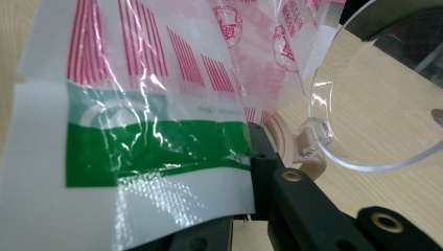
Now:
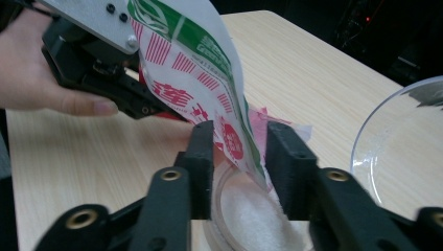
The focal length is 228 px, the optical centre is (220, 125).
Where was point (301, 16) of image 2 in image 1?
out of view
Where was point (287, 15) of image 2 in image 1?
out of view
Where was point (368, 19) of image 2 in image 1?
out of view
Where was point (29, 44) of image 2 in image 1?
out of view
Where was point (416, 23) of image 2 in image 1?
out of view
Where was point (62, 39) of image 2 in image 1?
out of view
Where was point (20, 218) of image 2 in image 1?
out of view
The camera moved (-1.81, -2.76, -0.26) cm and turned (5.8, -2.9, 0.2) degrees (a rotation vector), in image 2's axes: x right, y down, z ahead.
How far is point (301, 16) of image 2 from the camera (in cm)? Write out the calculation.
In image 1: out of view, so can't triangulate
Estimated depth ≈ 144.1 cm
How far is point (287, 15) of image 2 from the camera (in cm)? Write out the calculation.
In image 1: out of view, so can't triangulate
Estimated depth ≈ 146.2 cm
